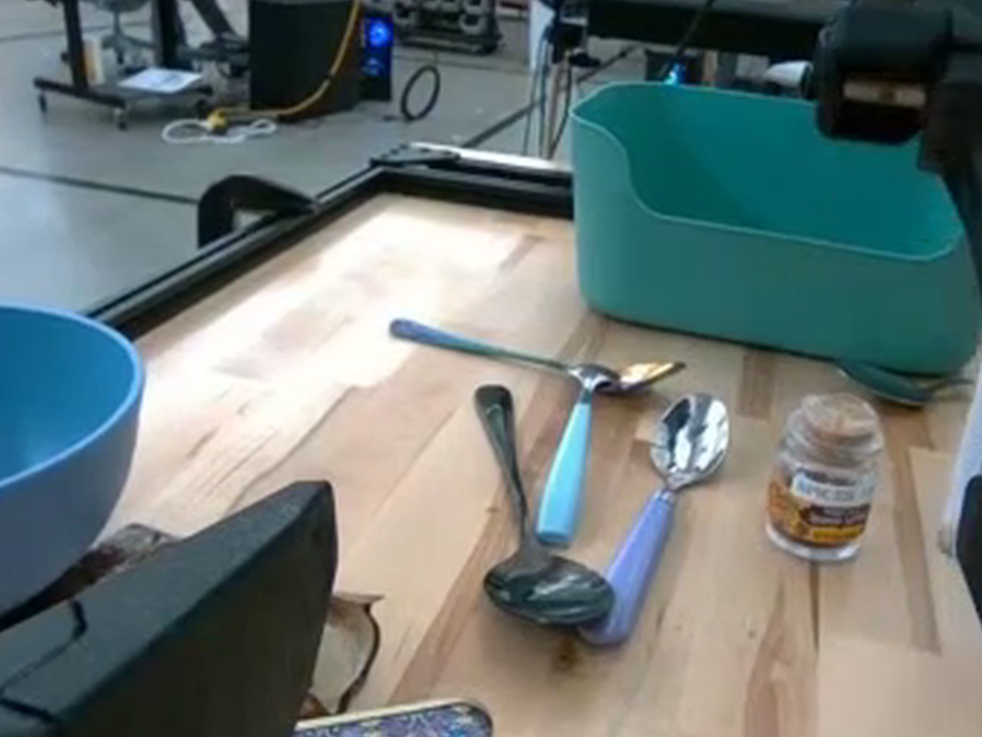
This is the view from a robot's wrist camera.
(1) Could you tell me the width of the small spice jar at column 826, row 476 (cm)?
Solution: 3.7 centimetres
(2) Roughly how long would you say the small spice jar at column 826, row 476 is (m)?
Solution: 0.065 metres
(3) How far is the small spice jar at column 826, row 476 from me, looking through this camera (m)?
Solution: 0.357 metres
